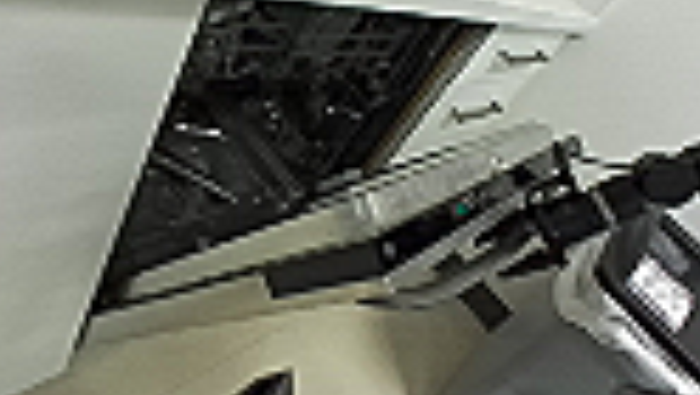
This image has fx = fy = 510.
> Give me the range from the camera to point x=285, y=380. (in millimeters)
118 millimeters
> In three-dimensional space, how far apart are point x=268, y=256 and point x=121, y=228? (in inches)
11.0 inches
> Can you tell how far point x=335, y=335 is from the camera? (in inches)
55.4 inches
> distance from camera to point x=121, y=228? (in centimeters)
70.4 centimeters
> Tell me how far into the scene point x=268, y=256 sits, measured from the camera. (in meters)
0.537 meters
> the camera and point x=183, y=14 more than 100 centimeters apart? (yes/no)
No
